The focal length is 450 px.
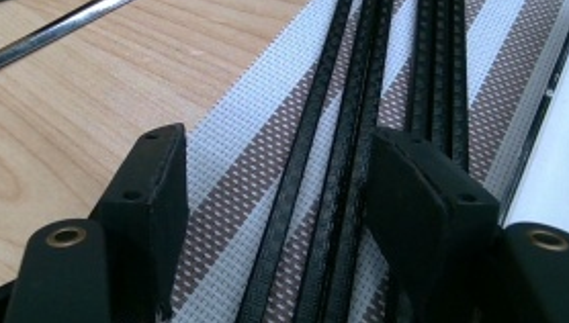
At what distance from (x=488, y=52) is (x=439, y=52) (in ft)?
0.07

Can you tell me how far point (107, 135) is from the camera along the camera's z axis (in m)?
0.12

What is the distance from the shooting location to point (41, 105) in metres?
0.12

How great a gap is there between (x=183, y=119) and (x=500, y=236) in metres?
0.08

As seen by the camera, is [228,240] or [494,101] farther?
[494,101]

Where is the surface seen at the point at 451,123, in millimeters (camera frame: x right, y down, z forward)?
(45, -11, 127)

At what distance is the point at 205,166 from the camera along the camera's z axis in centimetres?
11.5

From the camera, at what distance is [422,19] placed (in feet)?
0.48

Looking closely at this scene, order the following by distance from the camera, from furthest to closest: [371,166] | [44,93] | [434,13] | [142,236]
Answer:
[434,13], [44,93], [371,166], [142,236]

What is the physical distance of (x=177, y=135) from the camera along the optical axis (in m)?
0.09

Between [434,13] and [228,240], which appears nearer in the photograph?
[228,240]

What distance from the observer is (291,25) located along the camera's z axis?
5.63 inches

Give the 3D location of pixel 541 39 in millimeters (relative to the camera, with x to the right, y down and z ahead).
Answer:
(84, -40, 152)

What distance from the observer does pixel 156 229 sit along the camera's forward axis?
0.230ft

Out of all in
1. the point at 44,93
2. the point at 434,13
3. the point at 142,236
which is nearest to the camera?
the point at 142,236

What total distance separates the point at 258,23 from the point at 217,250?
0.07 m

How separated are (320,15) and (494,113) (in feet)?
0.20

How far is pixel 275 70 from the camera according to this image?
13.3cm

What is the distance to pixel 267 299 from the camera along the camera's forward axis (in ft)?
0.32

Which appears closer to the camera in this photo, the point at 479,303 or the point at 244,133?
the point at 479,303

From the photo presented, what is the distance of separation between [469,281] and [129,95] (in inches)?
3.77

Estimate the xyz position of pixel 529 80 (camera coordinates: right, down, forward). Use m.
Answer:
(0.075, -0.025, 0.143)

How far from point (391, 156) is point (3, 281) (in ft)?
0.29
